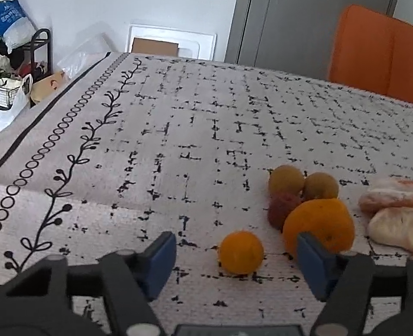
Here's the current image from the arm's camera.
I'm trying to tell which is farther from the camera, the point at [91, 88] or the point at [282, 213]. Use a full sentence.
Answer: Of the point at [91, 88] and the point at [282, 213], the camera is farther from the point at [91, 88].
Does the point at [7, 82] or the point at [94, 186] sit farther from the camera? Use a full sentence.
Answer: Comparing the point at [7, 82] with the point at [94, 186], the object at greater depth is the point at [7, 82].
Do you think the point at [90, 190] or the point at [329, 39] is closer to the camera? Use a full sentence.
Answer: In this photo, of the point at [90, 190] and the point at [329, 39], the one closer to the camera is the point at [90, 190].
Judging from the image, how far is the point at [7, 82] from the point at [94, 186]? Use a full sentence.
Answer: Measured point to point, the point at [7, 82] and the point at [94, 186] are 150.0 centimetres apart.
